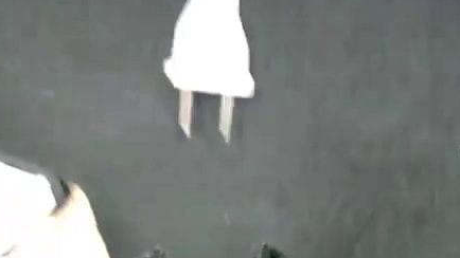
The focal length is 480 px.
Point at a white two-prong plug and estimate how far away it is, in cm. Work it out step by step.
Pixel: (210, 55)
Edges: (171, 53), (248, 44)
Apparent size = sqrt((248 - 171)**2 + (53 - 44)**2) = 78 px
Physical size ~ 2.3 cm
Depth = focal length * physical size / apparent size = 480 * 2.3 / 78 = 14.2 cm
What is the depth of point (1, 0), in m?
0.140
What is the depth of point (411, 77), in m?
0.151
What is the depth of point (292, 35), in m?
0.145
